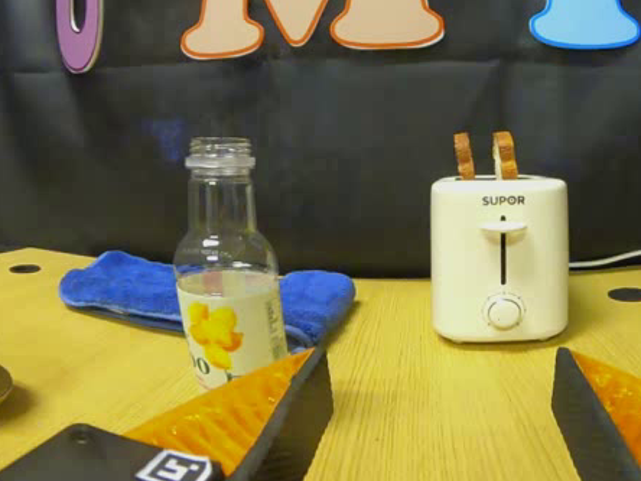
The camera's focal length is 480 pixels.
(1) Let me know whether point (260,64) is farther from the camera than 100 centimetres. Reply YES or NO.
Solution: NO
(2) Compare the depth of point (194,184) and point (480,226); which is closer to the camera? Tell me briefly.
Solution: Point (194,184) is closer.
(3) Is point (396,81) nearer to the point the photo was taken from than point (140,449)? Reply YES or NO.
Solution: NO
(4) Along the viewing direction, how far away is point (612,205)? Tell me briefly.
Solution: Close to 52.1 centimetres.
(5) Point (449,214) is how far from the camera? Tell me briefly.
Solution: Looks like 37.8 centimetres.
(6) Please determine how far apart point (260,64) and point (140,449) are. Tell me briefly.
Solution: 62.0 centimetres or so.
